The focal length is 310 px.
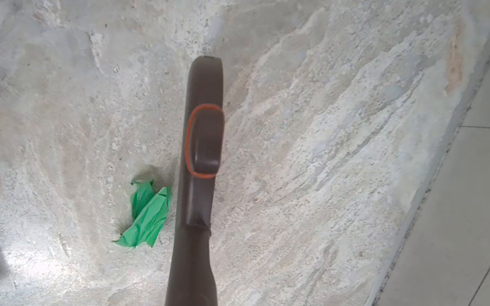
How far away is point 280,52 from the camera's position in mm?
285

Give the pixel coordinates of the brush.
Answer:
(198, 192)

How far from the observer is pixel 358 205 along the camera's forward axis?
1.115ft

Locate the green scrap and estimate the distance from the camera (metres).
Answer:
(147, 217), 0.232 metres

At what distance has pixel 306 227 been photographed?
1.050 ft

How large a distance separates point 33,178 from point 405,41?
13.12 inches

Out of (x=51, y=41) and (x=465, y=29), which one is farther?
(x=465, y=29)

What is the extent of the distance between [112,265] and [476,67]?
0.405 metres

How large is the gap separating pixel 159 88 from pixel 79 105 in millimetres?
63

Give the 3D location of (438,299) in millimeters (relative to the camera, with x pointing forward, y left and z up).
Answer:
(383, -215, -160)

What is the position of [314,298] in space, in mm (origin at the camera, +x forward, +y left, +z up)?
(338, -74, -150)

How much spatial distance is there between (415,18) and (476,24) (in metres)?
0.063

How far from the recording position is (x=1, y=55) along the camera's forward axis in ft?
0.654

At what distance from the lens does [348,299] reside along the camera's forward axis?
1.169ft

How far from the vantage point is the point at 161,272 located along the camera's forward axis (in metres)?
0.265

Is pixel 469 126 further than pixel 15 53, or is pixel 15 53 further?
pixel 469 126

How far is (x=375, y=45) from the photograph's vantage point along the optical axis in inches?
12.58

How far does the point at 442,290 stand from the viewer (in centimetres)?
38.4

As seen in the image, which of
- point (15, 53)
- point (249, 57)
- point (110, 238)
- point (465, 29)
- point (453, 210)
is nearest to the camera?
point (15, 53)
